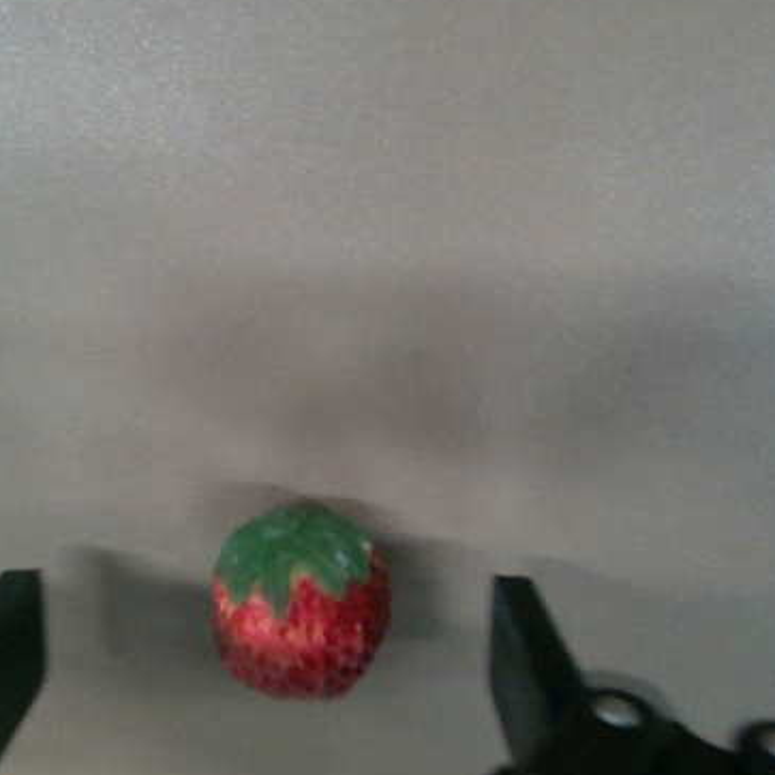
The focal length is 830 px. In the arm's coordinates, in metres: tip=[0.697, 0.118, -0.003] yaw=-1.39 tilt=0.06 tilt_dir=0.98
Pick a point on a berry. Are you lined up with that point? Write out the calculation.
Berry: at (300, 604)
Where the gripper would land: (274, 598)
Offset right in the picture ~ 0.007 m
Offset up in the picture ~ 0.010 m
Picture right, in the arm's axes = (cos(yaw), sin(yaw)) = (cos(-1.39), sin(-1.39)) = (0.180, -0.984)
Picture up, in the arm's axes = (-sin(yaw), cos(yaw)) = (0.984, 0.180)
Move = offset right * picture right + offset up * picture up = 0.007 * (0.180, -0.984) + 0.010 * (0.984, 0.180) = (0.011, -0.005) m
Target = tip + move = (0.697, 0.118) + (0.011, -0.005) = (0.708, 0.113) m
Length of the move = sqrt(0.011**2 + (-0.005)**2) = 0.012 m
Lined up (within 0.02 m)? 0.012 < 0.02, so yes
